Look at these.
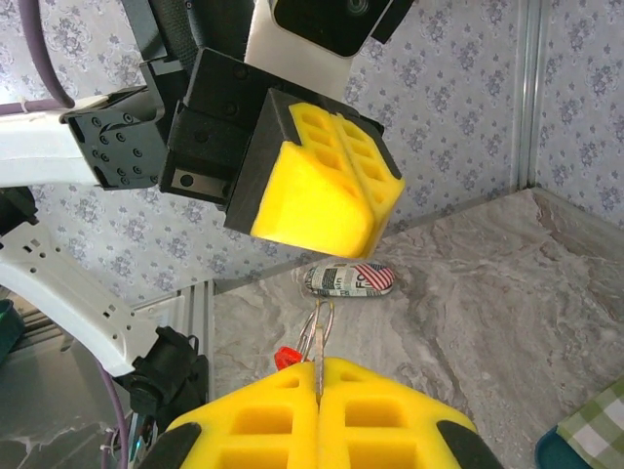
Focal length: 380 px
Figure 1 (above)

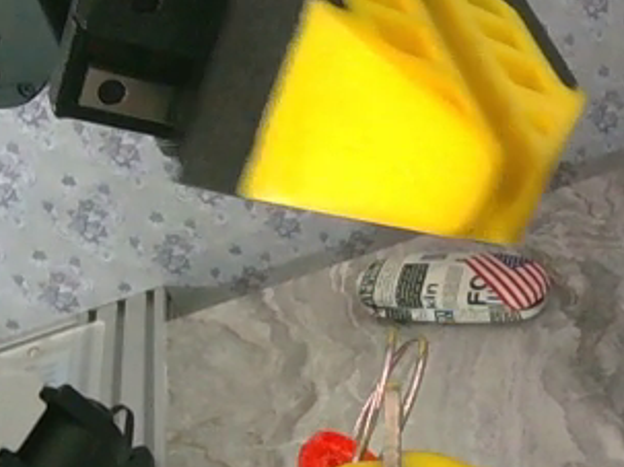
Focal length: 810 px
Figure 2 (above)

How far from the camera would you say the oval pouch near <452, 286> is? 25.7 in
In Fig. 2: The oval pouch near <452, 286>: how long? 6.3 in
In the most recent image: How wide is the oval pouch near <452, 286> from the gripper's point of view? 2.3 in
